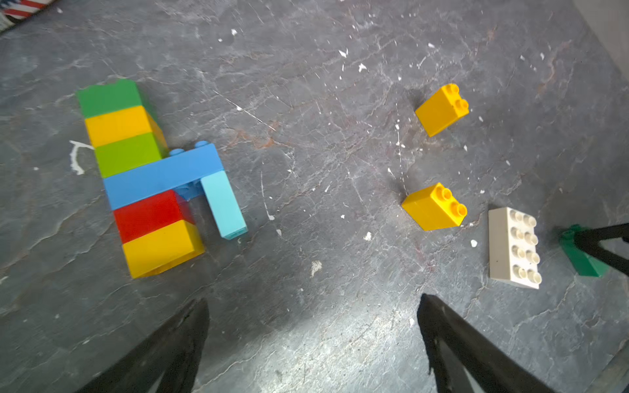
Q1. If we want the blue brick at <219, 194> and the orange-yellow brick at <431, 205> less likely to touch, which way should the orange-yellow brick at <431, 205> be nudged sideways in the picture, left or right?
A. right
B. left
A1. A.

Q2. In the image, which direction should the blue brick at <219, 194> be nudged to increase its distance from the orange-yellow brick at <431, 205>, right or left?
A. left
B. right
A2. A.

